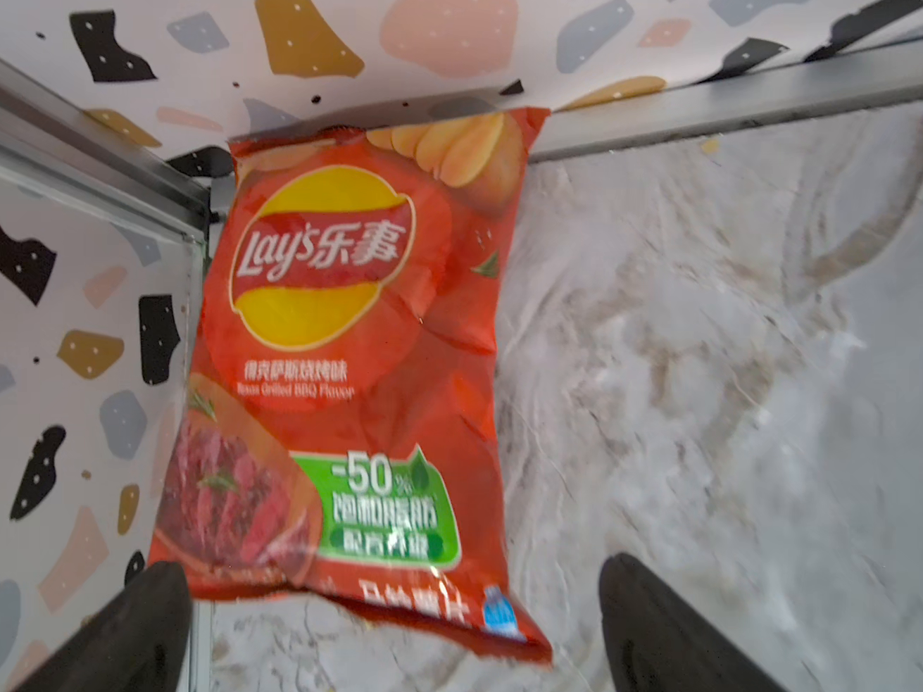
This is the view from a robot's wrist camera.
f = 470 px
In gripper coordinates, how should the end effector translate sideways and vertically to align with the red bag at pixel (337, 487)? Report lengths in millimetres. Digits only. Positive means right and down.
[-20, 39]
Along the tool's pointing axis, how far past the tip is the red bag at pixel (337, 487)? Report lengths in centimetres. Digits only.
5.8
